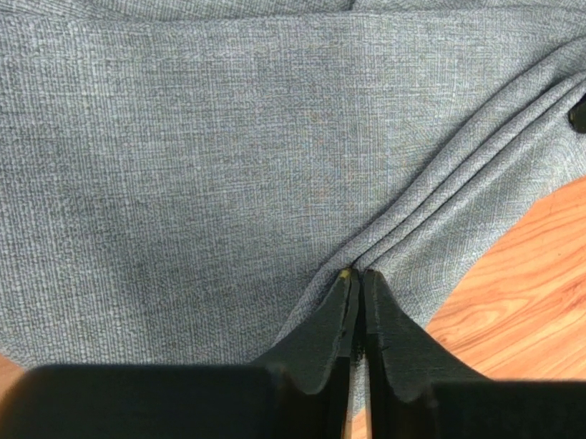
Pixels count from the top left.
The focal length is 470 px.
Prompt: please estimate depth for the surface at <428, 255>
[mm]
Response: 153 millimetres

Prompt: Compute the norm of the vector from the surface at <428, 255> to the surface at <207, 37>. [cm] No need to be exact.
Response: 9 centimetres

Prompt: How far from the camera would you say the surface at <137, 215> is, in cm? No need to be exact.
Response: 13 centimetres

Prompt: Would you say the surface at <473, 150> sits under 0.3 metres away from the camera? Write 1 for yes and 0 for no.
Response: 1

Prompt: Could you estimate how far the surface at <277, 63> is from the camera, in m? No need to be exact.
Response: 0.13 metres

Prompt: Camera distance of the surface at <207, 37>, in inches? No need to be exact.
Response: 5 inches

